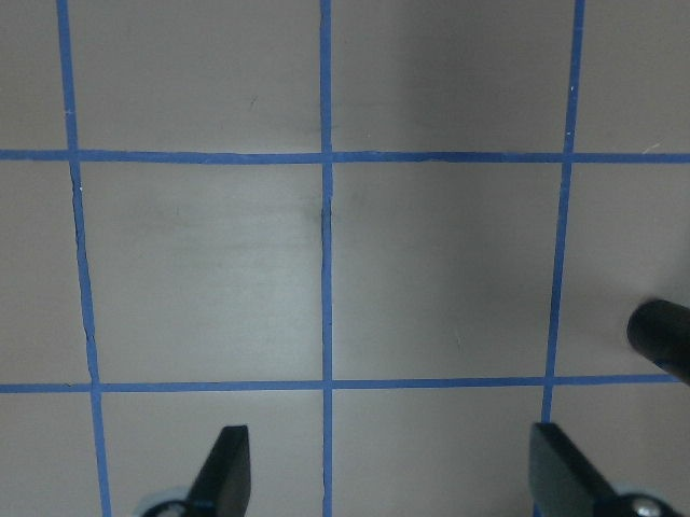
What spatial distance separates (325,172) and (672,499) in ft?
1.801

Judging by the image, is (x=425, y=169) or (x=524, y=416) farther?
(x=524, y=416)

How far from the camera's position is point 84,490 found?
1.770 feet

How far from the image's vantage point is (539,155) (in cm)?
50.0

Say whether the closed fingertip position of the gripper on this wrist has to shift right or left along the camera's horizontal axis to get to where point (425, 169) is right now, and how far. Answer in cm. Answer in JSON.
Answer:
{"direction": "right", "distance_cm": 6.4}

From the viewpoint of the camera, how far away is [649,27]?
48.2 cm

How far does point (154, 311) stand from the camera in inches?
20.02

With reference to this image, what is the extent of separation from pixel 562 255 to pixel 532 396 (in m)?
0.158

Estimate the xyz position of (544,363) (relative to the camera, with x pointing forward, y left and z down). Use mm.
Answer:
(540, -213, 111)

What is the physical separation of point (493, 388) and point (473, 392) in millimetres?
22

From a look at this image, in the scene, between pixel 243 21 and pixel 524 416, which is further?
pixel 524 416

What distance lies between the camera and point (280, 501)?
0.554 metres

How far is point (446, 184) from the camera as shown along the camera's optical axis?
50.0 cm

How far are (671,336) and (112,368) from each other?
554 mm

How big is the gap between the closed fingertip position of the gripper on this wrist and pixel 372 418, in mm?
398

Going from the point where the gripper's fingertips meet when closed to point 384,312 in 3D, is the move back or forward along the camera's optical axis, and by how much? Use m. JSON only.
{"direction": "forward", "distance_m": 0.361}

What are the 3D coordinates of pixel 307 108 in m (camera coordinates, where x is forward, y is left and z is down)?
(0.480, 0.038, -0.146)

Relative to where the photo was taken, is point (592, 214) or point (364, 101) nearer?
point (364, 101)

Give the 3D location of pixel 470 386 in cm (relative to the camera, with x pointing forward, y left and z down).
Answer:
(54.0, -13.3, 13.6)

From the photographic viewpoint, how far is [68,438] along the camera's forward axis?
528 millimetres

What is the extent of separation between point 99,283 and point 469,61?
16.68 inches

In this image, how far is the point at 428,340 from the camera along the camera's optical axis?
529 mm

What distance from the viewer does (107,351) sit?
513mm

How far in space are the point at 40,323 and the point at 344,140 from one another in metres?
0.357

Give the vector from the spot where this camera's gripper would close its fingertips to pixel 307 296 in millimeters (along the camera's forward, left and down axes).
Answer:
(353, 54, -20)
